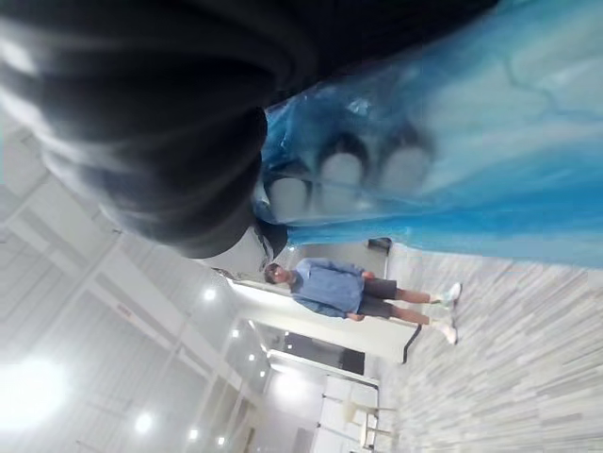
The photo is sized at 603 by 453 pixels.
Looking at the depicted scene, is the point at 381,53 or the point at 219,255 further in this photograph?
the point at 219,255

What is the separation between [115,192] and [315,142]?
0.052 meters

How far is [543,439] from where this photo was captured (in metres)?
1.141

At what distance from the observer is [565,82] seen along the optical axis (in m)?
0.045

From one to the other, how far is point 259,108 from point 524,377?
1845mm

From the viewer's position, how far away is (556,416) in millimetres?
1095

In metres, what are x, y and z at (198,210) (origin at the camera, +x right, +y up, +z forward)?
(-0.022, 0.006, 0.066)

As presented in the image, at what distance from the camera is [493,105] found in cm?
6.1

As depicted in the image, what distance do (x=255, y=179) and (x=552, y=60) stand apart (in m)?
0.062

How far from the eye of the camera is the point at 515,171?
6.6cm

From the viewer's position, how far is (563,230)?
68 mm

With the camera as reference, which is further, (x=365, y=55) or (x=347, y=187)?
(x=347, y=187)

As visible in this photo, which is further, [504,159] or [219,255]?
[219,255]

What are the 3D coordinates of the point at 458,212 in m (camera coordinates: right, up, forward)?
(0.049, 0.006, 0.085)

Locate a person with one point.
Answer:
(349, 288)

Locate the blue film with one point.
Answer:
(396, 142)

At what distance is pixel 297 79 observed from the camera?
0.066m

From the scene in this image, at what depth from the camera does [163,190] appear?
0.184ft

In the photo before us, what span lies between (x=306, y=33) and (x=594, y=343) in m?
1.476
